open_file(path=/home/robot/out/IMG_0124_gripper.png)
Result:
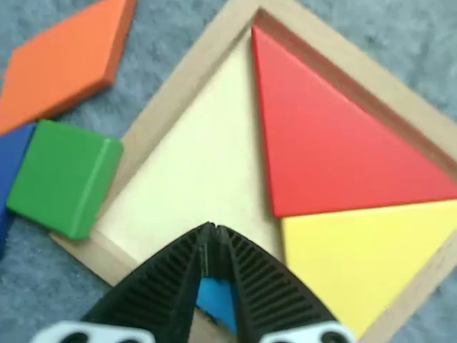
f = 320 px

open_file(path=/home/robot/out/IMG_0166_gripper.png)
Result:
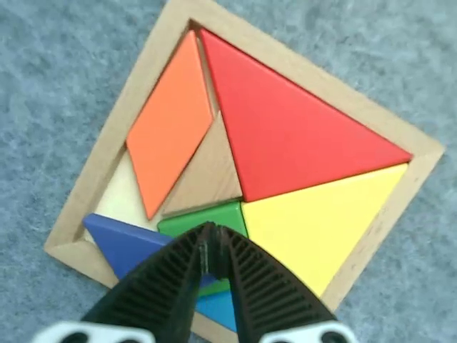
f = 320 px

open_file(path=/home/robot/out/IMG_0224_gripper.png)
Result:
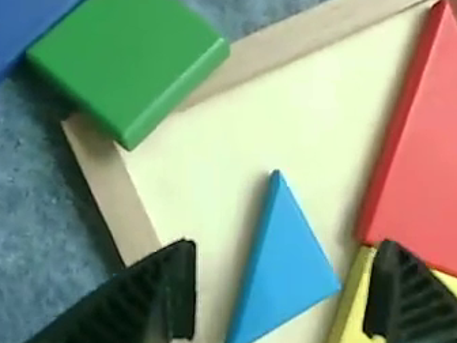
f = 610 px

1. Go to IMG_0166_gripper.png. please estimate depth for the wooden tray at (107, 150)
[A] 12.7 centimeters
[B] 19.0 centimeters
[A] 12.7 centimeters
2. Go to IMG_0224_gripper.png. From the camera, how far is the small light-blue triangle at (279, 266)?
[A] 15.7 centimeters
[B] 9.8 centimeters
[A] 15.7 centimeters
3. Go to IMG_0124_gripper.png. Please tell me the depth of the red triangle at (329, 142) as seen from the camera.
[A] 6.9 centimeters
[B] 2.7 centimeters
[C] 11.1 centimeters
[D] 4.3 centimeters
[C] 11.1 centimeters
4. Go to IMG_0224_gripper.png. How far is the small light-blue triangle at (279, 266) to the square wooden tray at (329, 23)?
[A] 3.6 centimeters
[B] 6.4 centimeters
[B] 6.4 centimeters
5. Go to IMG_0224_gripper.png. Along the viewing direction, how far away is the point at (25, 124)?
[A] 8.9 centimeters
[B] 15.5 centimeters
[B] 15.5 centimeters
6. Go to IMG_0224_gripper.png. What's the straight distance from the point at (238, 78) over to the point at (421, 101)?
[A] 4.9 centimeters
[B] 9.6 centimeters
[A] 4.9 centimeters
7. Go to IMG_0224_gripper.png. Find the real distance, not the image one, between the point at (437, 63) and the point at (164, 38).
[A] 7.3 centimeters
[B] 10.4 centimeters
[A] 7.3 centimeters
